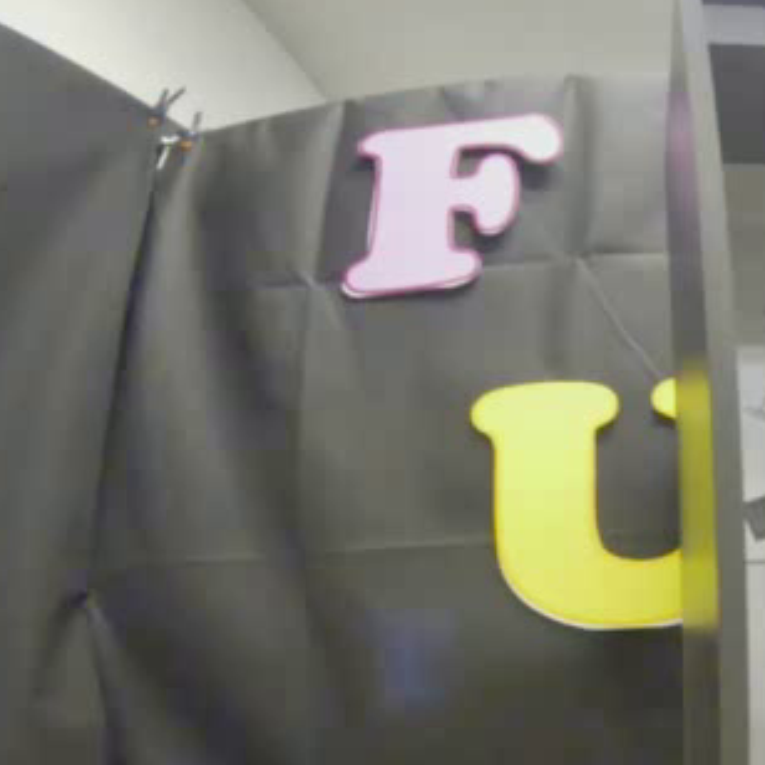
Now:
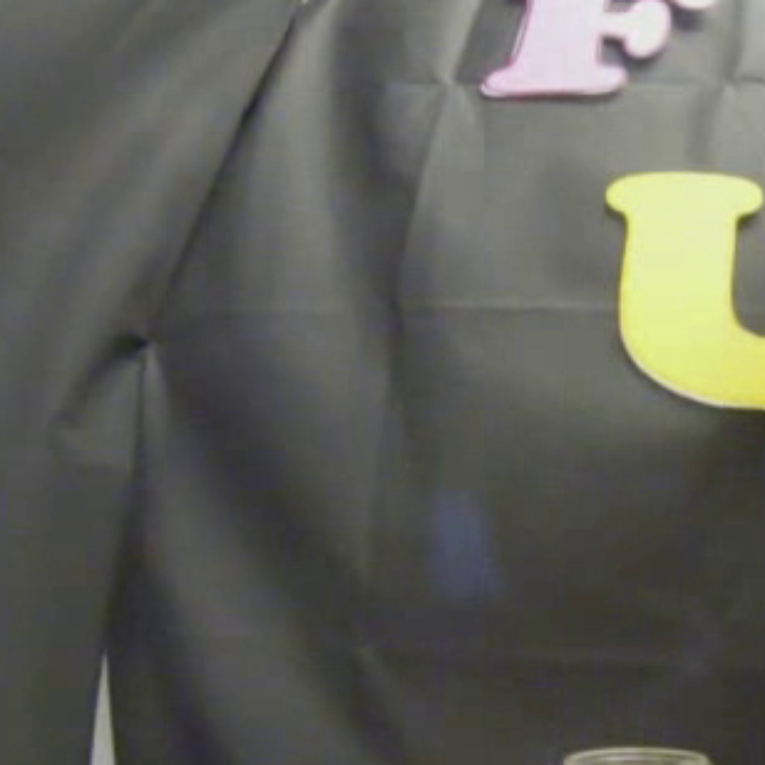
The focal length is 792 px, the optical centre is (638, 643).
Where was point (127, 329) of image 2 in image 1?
[67, 587]
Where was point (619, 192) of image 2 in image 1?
[483, 411]
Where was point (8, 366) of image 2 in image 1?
out of view
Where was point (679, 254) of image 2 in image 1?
[542, 477]
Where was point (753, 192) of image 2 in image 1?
[608, 398]
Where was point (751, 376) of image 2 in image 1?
[616, 597]
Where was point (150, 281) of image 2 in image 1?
[76, 534]
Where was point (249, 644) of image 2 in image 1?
out of view
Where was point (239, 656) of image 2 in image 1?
out of view
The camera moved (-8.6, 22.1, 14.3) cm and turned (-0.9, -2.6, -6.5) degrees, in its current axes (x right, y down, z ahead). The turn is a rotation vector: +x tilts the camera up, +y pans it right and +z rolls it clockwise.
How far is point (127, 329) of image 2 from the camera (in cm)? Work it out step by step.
Match in image 1: (67, 587)
Lens distortion: too large to triangulate
Depth: about 67.5 cm
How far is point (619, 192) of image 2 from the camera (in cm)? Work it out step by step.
Match in image 1: (483, 411)
Lens distortion: too large to triangulate
Depth: about 73.7 cm
